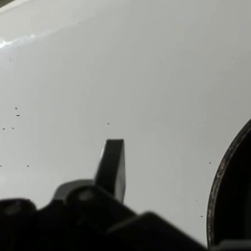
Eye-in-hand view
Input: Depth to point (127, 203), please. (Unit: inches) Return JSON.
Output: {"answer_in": 11.8}
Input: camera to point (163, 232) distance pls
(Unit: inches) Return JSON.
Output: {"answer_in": 3.6}
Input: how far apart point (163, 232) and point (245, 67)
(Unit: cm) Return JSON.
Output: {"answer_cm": 20.5}
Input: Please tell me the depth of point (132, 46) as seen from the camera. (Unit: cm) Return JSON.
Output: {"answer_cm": 28.3}
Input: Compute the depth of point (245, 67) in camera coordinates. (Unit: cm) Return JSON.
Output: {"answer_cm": 27.3}
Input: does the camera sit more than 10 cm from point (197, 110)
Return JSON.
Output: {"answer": true}
